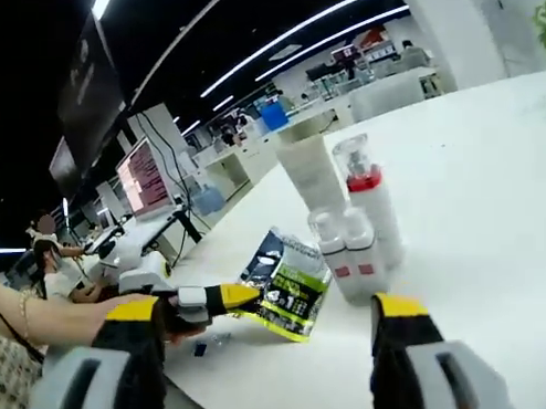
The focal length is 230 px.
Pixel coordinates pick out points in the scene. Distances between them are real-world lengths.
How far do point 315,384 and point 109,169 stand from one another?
18.522 feet

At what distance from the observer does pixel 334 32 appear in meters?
4.14

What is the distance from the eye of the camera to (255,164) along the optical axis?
306.1 cm

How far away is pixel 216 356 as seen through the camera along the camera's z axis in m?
0.27

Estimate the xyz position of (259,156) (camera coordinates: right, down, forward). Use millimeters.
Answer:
(-179, -625, 2971)

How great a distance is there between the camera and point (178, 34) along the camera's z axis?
7.709 ft

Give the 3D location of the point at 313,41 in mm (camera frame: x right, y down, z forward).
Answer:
(966, -3761, 4348)

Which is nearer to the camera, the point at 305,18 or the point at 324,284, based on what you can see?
the point at 324,284

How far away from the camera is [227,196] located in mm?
3974

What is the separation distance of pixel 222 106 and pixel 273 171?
4687 millimetres

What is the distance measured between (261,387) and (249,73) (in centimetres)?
567.9

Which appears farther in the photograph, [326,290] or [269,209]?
[269,209]

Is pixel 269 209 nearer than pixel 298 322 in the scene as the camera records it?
No

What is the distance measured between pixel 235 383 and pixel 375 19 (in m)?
6.17

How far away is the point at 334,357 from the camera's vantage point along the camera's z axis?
196 millimetres

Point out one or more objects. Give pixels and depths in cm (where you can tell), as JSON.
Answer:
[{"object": "small clear packet", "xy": [205, 345]}, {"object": "white tube", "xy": [310, 167], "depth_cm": 24.9}, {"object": "red collar", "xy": [365, 184], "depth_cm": 22.3}]

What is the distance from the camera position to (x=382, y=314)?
0.09m

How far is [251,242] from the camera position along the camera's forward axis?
53.1 centimetres
